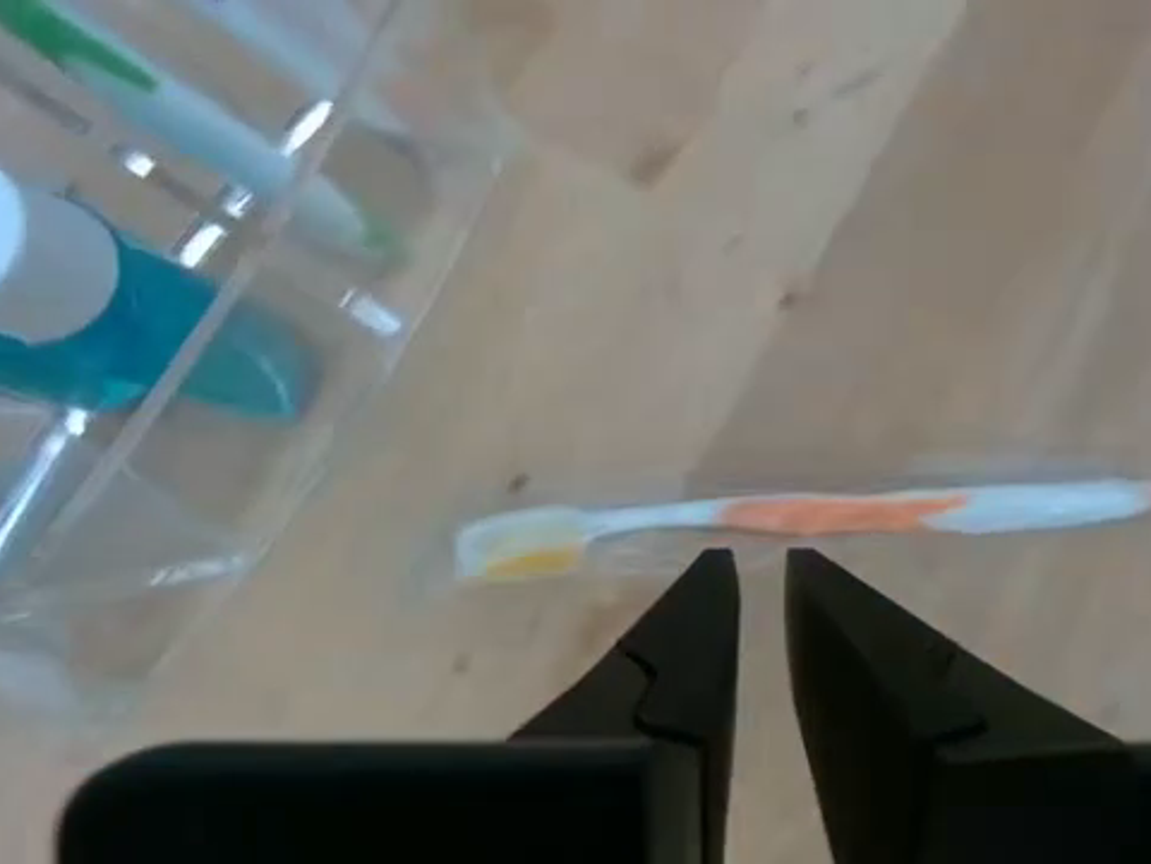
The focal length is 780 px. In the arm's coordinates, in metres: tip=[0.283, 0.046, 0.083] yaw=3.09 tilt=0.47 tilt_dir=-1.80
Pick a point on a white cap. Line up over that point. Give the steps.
White cap: pixel (15, 253)
Going straight down, the gripper lands at: (697, 555)
Error right in the picture ≈ -0.102 m
Error up in the picture ≈ 0.044 m
Picture right, in the arm's axes = (cos(yaw), sin(yaw)) = (cos(3.09), sin(3.09)) = (-0.999, 0.052)
Picture up, in the arm's axes = (-sin(yaw), cos(yaw)) = (-0.052, -0.999)
Move = error right * picture right + error up * picture up = -0.102 * (-0.999, 0.052) + 0.044 * (-0.052, -0.999) = (0.100, -0.049) m
New position = tip + move = (0.283, 0.046) + (0.100, -0.049) = (0.383, -0.003) m
Distance to move = sqrt(0.100^2 + (-0.049)^2) = 0.111 m
Already lined up (within 0.02 m)? 0.111 >= 0.02, so no
